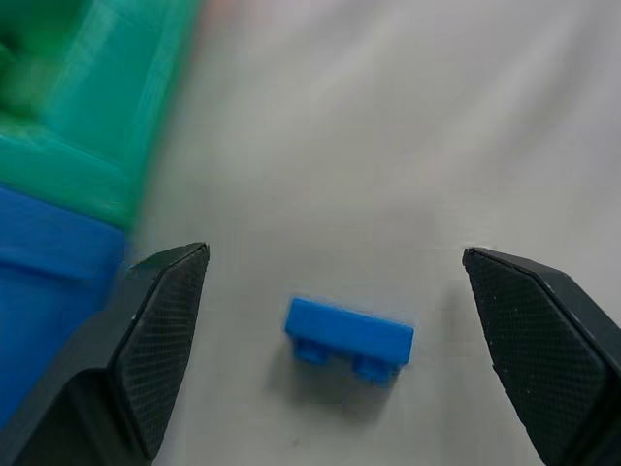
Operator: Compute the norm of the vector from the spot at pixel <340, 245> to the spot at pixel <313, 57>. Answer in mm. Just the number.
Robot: 92
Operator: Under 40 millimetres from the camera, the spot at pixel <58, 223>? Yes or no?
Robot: No.
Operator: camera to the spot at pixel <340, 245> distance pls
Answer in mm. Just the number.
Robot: 119
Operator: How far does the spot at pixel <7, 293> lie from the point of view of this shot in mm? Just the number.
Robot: 86
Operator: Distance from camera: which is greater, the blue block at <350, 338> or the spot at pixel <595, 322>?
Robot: blue block at <350, 338>
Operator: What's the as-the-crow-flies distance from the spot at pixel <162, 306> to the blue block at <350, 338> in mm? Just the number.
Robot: 47
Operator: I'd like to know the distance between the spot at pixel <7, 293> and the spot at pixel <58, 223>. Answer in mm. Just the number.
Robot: 19
